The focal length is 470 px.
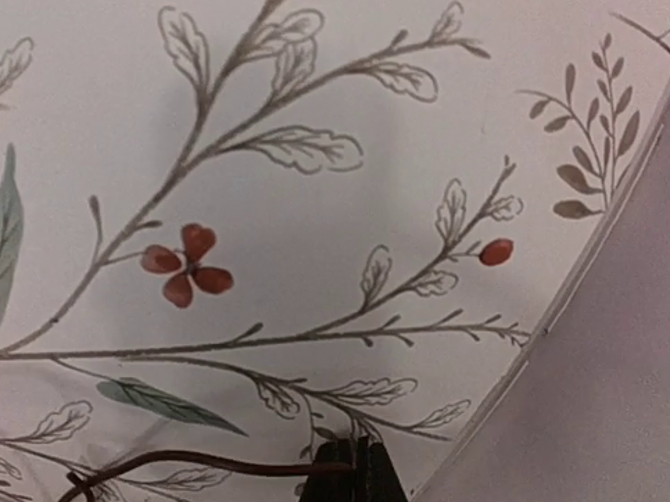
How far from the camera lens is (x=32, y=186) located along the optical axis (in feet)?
0.203

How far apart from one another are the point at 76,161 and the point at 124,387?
0.135ft

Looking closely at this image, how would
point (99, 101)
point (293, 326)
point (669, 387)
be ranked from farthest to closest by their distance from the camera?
point (669, 387)
point (293, 326)
point (99, 101)

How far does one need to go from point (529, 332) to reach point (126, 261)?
85 mm

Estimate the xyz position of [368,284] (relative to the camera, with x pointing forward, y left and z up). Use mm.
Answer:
(84, -6, -6)

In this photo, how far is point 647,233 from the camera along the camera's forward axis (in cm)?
14.2

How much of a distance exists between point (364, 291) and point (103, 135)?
5.1 cm

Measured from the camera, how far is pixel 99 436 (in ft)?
0.263

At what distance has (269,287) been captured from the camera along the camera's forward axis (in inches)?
3.11

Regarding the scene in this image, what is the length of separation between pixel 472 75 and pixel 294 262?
0.044m

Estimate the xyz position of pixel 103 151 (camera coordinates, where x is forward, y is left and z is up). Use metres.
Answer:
(0.063, 0.035, 0.014)

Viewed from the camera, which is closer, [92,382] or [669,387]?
[92,382]

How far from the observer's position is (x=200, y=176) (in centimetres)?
6.9

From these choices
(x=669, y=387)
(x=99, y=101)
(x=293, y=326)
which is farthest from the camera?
(x=669, y=387)

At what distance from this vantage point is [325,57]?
68mm

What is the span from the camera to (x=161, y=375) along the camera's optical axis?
0.260ft

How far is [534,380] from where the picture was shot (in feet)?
0.545

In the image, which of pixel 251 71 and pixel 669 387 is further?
pixel 669 387

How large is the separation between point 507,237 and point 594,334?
0.285ft

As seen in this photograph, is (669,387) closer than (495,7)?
No

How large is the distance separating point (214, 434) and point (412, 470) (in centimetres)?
5.1

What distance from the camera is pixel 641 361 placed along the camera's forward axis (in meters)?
0.127

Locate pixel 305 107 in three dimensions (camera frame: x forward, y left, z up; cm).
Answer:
(7.0, 0.5, 2.2)
